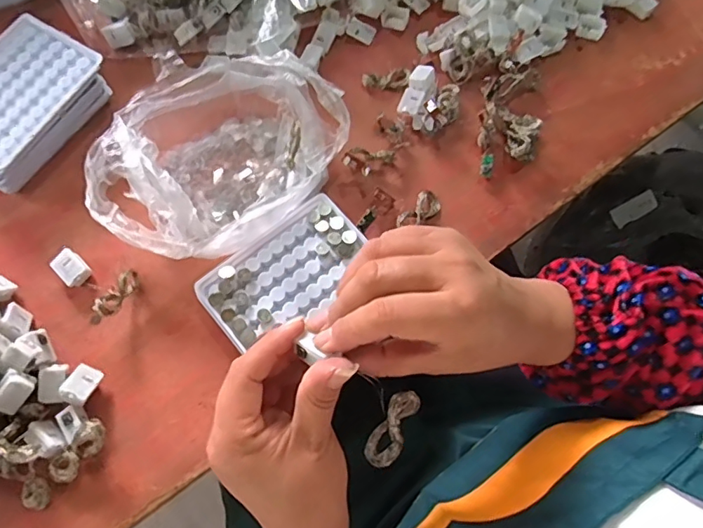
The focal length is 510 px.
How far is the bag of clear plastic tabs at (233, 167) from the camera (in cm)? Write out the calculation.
Opposite edges: (87, 152), (339, 152)
Physical size ≈ 21.3 cm
Size in pixels = 339 − 87 = 252 px
Depth = focal length × physical size / size in pixels = 510 × 21.3 / 252 = 43.1 cm
